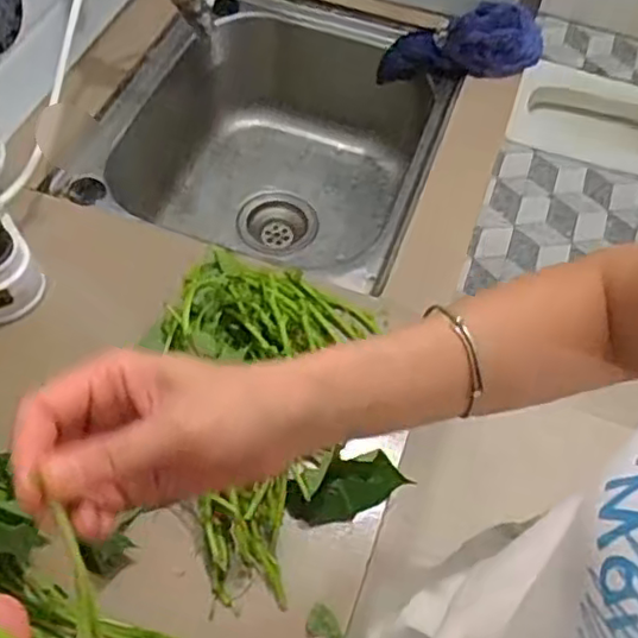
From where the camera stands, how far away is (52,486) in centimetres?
27.9

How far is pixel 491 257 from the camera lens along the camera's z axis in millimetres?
1780

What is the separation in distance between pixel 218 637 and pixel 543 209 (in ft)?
5.169

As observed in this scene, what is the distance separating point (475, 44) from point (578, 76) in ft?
4.855

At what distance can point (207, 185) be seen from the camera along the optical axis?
1053 mm

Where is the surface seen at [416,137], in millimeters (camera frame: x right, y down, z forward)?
(135, -252, 1030)

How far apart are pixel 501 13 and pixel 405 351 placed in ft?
2.139

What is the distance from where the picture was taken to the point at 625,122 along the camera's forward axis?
218.7cm

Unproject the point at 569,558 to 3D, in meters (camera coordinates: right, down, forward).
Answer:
(0.084, 0.080, 0.247)

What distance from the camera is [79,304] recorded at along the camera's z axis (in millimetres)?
842

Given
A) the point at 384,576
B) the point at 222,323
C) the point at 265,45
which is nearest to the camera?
the point at 384,576

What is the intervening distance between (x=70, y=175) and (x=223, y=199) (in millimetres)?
298

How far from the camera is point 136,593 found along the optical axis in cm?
54.5

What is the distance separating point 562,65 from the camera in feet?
7.179

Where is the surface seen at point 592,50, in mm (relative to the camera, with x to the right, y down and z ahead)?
(812, -797, 2205)

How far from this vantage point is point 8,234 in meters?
0.651

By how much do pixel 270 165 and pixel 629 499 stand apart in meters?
0.905

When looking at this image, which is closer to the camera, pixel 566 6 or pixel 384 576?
pixel 384 576

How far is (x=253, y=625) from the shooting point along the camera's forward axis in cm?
54.0

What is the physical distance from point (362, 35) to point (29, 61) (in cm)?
41.1

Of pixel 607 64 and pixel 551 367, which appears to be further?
pixel 607 64

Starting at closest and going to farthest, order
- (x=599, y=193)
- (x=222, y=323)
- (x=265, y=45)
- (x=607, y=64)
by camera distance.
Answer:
(x=222, y=323), (x=265, y=45), (x=599, y=193), (x=607, y=64)
